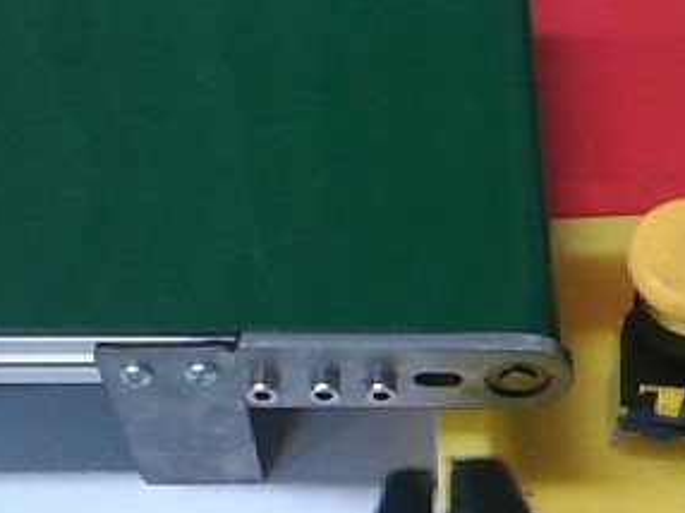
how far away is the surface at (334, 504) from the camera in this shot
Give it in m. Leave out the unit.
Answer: 0.332
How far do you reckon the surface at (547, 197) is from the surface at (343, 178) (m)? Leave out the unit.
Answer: 0.054
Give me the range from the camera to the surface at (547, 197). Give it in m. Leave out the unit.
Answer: 0.310
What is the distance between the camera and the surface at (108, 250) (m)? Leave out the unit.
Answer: 0.300
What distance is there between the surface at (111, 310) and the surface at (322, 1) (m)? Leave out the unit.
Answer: 0.119
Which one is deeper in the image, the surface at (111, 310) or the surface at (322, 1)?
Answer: surface at (322, 1)
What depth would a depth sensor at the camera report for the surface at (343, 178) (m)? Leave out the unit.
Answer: 0.311
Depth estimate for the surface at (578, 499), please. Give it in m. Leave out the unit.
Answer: 0.325
